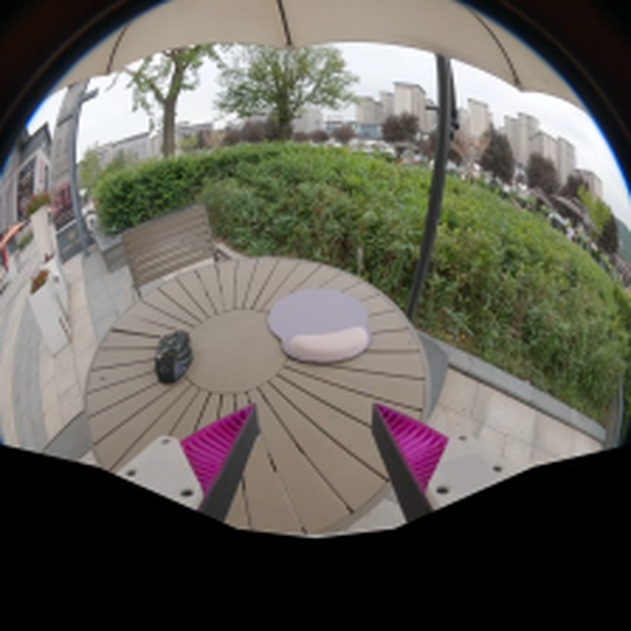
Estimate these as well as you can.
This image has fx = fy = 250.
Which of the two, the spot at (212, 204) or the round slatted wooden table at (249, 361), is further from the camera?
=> The spot at (212, 204).
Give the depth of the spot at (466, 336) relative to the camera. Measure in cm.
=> 152.7 centimeters.
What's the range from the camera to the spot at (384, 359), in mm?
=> 490 millimeters.
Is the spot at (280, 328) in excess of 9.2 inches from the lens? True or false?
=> True.
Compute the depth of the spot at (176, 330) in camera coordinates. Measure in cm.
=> 53.0 centimeters.
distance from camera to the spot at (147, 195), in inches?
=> 96.6 inches.
